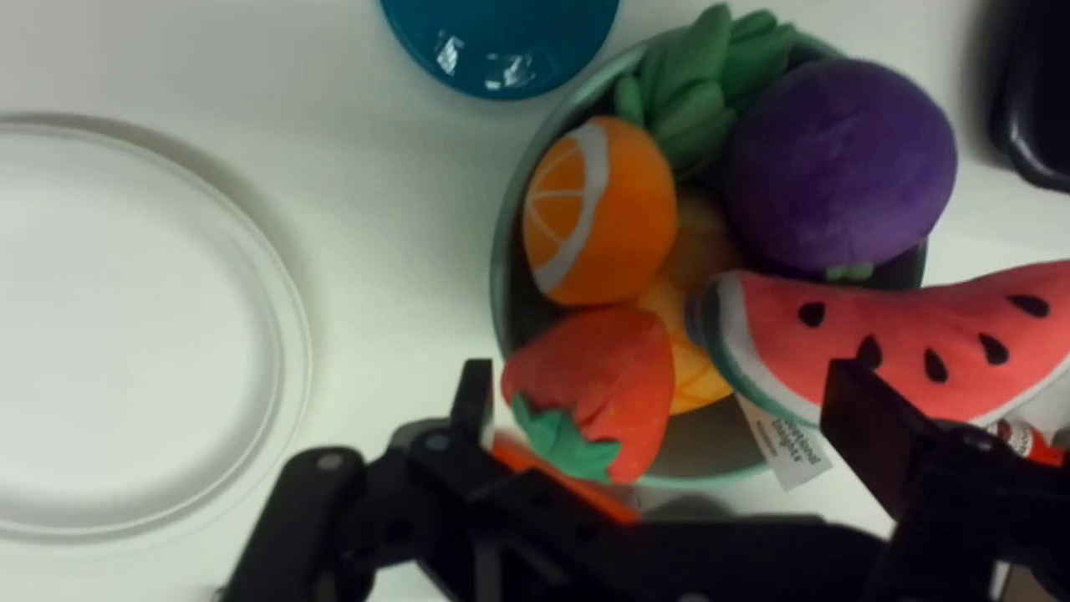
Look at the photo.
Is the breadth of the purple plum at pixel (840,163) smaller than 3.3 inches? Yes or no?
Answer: yes
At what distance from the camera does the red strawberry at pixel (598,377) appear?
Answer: 6.6 inches
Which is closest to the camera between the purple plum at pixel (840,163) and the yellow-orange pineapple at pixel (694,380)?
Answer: the purple plum
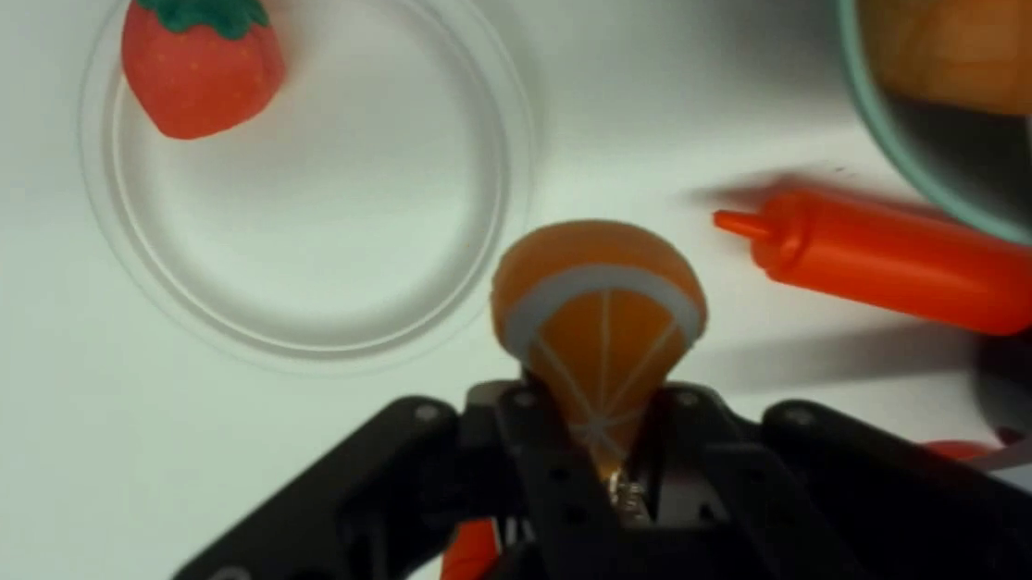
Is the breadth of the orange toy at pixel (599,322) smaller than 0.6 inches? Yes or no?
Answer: no
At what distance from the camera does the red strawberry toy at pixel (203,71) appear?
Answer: 8.6 inches
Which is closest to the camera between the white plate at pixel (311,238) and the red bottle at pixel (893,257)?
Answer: the red bottle
